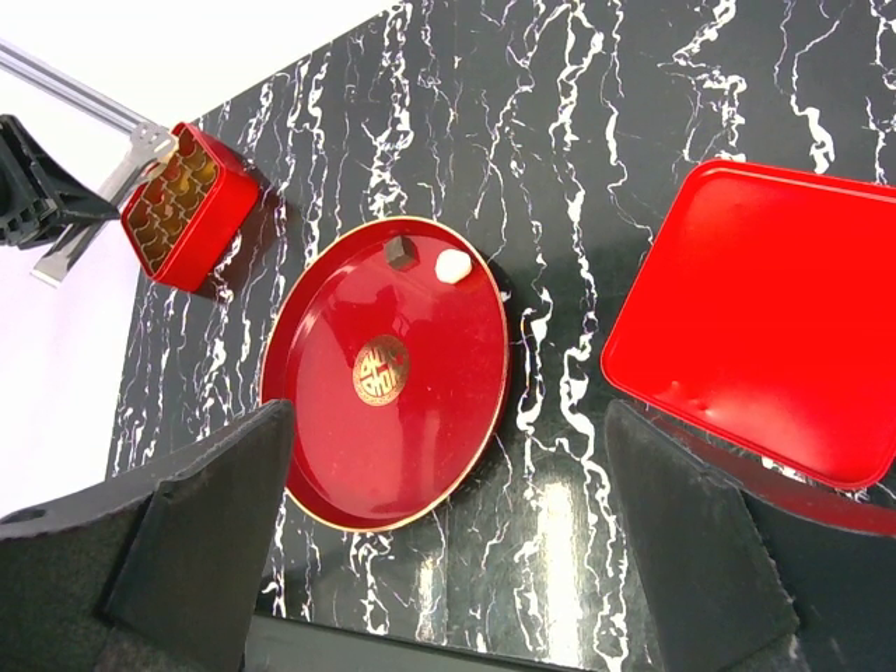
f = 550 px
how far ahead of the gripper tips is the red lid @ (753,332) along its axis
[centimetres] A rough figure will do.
16
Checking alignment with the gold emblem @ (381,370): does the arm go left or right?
left
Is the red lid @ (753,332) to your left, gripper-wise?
no
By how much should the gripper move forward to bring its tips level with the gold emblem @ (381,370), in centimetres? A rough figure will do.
25
